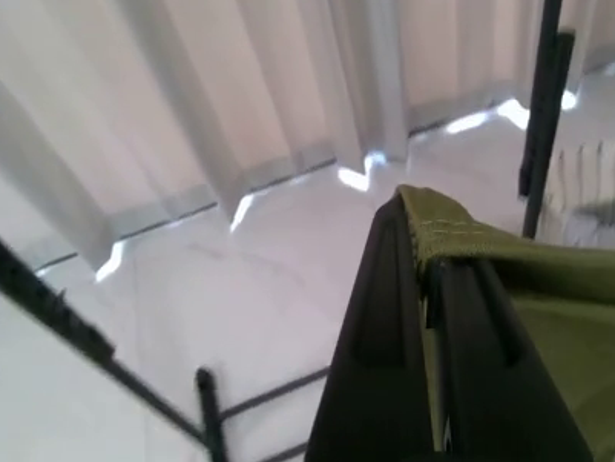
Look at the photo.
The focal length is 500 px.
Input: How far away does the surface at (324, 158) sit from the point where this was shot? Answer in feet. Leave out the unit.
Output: 5.3
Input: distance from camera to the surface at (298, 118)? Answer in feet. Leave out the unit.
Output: 4.9
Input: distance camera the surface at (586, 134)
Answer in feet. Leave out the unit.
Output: 4.9
